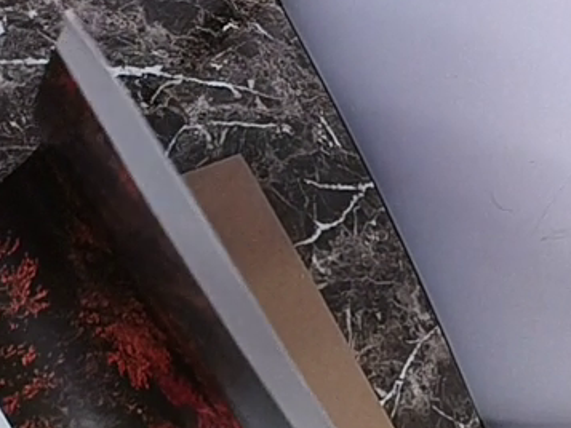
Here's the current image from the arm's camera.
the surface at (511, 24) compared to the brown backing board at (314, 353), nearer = the brown backing board at (314, 353)
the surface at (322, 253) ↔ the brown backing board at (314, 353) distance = 4.0 inches
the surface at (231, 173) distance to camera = 17.6 inches
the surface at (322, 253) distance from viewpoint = 19.4 inches
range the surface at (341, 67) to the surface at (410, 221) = 8.4 inches
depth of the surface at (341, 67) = 26.9 inches
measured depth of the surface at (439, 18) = 23.7 inches
